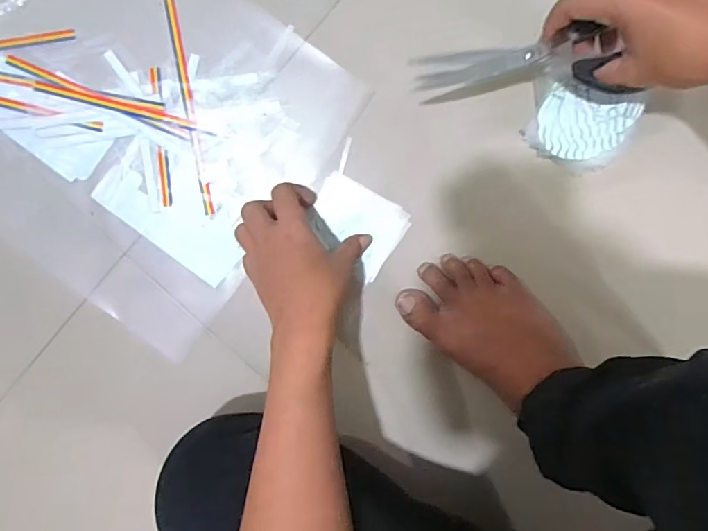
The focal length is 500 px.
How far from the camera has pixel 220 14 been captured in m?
0.495

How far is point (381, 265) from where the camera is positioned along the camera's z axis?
522mm

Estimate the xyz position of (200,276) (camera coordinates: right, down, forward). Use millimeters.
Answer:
(-165, 12, 525)

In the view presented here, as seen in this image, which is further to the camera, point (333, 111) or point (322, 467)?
point (333, 111)

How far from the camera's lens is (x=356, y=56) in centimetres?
50.0

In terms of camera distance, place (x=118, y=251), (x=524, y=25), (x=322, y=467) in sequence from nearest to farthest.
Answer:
(x=322, y=467), (x=524, y=25), (x=118, y=251)

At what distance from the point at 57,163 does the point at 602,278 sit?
58.4 cm

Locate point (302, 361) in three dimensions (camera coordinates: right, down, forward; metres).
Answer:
(-0.040, 0.073, 0.379)

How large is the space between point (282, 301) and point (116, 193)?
243 mm

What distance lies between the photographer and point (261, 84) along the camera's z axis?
19.84 inches

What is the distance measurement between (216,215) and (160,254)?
7.7cm

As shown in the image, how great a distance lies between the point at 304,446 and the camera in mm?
361

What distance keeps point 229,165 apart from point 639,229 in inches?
16.56

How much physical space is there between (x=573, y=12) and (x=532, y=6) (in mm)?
85

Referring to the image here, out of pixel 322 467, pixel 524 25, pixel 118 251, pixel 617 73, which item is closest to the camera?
pixel 322 467

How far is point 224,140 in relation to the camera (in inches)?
20.13

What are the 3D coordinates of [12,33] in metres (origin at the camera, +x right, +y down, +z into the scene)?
(-0.360, -0.245, 0.506)

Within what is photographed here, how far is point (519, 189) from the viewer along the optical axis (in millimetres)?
518

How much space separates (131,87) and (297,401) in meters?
0.367

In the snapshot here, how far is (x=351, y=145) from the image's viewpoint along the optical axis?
1.682ft

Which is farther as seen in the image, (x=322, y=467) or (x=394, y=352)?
(x=394, y=352)

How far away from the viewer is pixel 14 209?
19.57 inches
